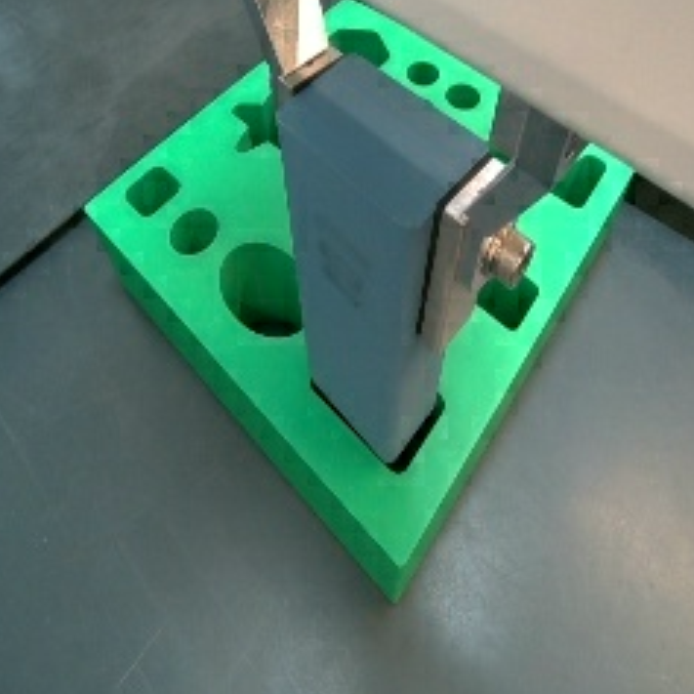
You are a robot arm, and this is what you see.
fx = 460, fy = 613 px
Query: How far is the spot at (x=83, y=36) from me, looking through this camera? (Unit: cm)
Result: 31.8
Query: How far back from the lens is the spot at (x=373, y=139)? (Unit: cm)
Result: 11.6
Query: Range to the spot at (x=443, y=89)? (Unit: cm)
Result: 29.7
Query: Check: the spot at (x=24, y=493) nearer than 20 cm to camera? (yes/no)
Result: no
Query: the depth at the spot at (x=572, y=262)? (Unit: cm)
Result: 22.9
